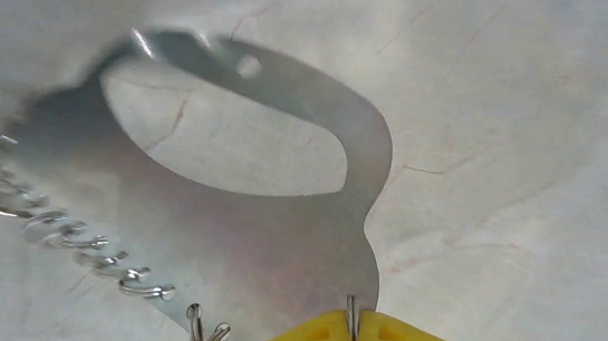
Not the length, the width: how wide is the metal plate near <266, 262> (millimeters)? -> 140
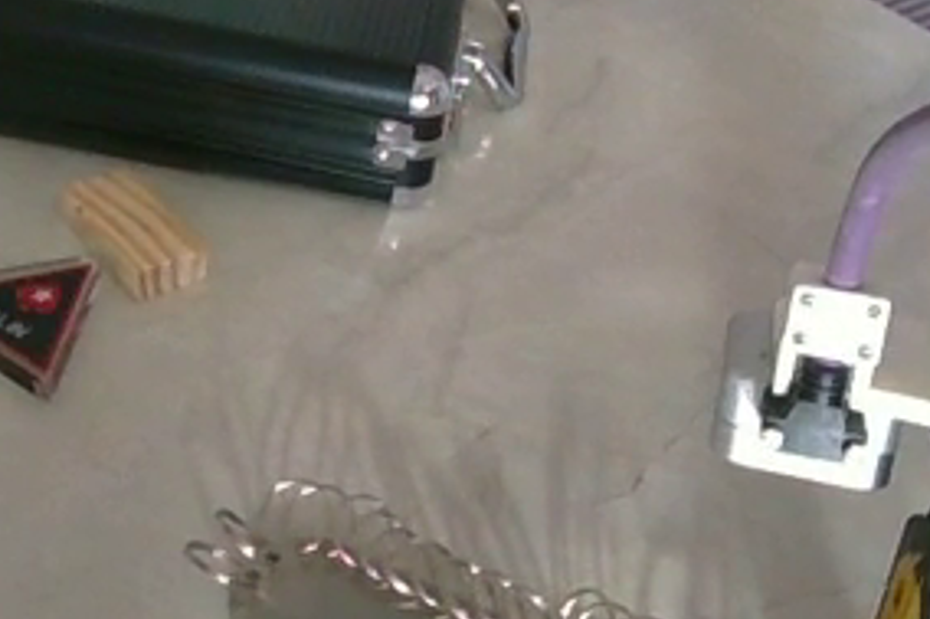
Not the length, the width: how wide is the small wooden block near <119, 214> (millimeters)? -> 31
